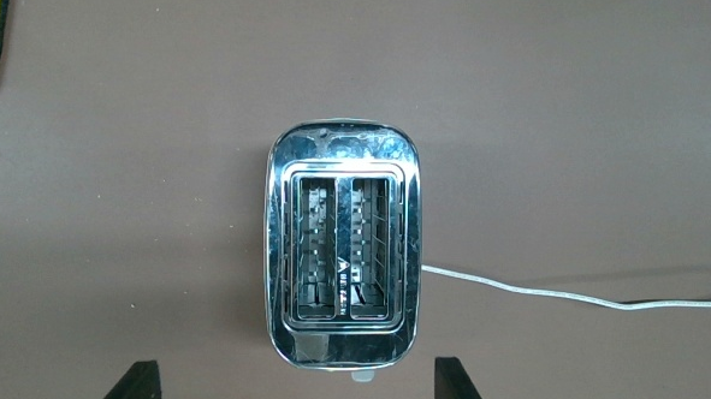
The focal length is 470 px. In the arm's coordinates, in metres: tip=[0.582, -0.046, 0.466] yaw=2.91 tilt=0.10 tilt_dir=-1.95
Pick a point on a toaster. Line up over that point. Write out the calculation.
Toaster: pixel (342, 261)
Where the gripper would land: (311, 247)
Error right in the picture ≈ 0.031 m
Error up in the picture ≈ -0.008 m
Picture right, in the arm's axes = (cos(yaw), sin(yaw)) = (cos(2.91), sin(2.91)) = (-0.973, 0.230)
Picture up, in the arm's axes = (-sin(yaw), cos(yaw)) = (-0.230, -0.973)
Move = error right × picture right + error up × picture up = 0.031 × (-0.973, 0.230) + (-0.008) × (-0.230, -0.973) = (-0.028, 0.015) m
Target = tip + move = (0.582, -0.046) + (-0.028, 0.015) = (0.554, -0.031) m
Distance to move = √((-0.028)² + 0.015²) = 0.032 m
Lined up to begin with (within 0.02 m)? 0.032 ≥ 0.02, so no
